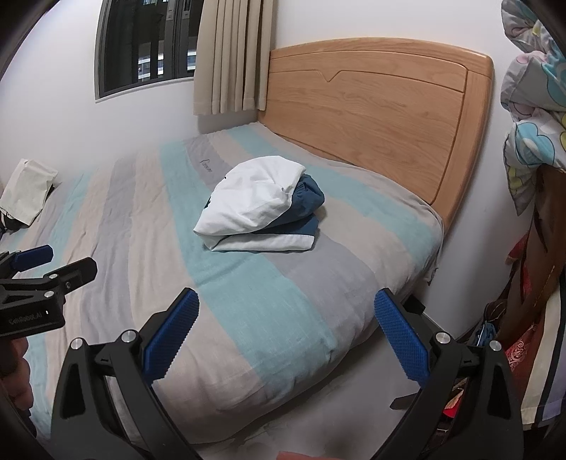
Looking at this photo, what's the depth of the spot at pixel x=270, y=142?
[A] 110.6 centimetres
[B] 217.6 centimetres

[A]

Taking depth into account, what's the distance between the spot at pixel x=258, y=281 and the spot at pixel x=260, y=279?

0.8 centimetres

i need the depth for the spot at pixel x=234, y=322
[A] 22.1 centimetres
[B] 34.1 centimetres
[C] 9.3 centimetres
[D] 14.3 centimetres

[B]

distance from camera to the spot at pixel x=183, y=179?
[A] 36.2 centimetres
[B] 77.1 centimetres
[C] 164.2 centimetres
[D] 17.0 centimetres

[B]

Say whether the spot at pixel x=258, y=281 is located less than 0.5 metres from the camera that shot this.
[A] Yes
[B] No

[A]

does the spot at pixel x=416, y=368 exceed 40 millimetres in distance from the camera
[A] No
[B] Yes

[B]

